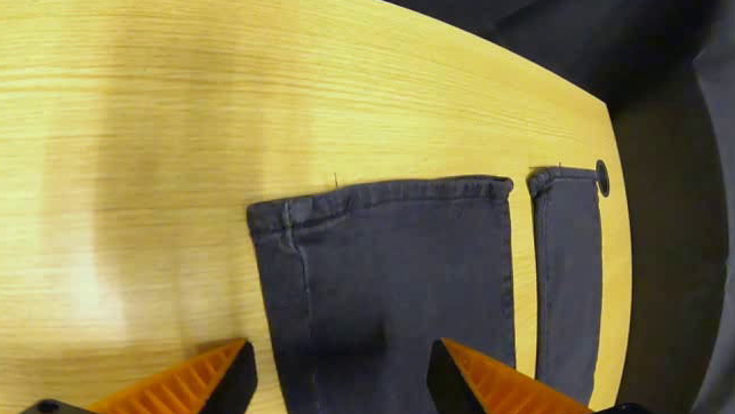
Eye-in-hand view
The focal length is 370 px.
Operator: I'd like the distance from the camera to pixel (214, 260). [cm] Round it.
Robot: Roughly 15 cm
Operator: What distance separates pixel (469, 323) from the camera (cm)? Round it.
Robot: Roughly 23 cm
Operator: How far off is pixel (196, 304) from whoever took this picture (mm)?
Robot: Roughly 144 mm
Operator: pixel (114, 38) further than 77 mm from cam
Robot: Yes
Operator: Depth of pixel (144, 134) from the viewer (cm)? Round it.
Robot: Roughly 14 cm
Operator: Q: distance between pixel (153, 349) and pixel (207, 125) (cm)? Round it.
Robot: Roughly 12 cm
